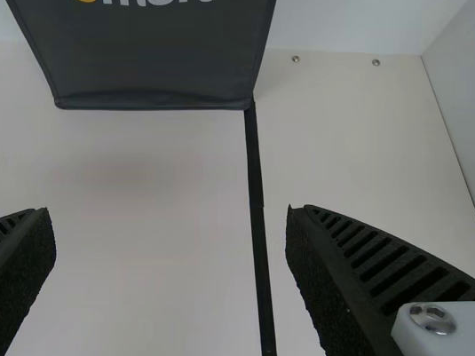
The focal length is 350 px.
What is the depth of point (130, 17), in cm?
37.7
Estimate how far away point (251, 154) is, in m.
0.506
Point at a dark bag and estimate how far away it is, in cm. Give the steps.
Location: (139, 45)
Edges: (30, 45), (264, 45)
Size in pixels = 264 − 30 = 234 px
True size ≈ 28.8 cm
Distance from the camera = focal length × true size ÷ size in pixels = 350 × 28.8 ÷ 234 = 43.1 cm
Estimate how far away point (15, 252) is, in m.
0.090
